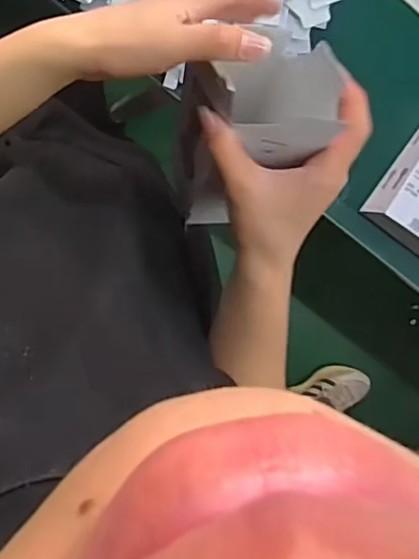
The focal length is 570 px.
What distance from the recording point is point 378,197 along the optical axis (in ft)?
2.561

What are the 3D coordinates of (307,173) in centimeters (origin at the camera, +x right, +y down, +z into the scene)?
(6.8, -7.7, 40.6)

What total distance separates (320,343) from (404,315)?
280 mm

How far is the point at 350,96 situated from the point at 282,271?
0.138m

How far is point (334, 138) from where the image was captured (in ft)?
1.293

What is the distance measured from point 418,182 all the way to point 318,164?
1.254ft

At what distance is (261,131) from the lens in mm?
408

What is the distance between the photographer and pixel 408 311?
5.691 feet

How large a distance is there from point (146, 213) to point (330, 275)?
1.374 meters

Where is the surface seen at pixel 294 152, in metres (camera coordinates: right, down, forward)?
(0.059, -0.091, 0.403)

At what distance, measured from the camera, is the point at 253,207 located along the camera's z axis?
41.3 centimetres

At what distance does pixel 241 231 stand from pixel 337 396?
4.222 feet

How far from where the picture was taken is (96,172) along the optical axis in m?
0.492

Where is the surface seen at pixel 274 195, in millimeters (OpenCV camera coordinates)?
(45, -61, 409)

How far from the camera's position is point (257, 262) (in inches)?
17.17

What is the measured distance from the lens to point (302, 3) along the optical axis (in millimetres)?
633

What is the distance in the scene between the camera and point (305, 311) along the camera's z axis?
1.892 m
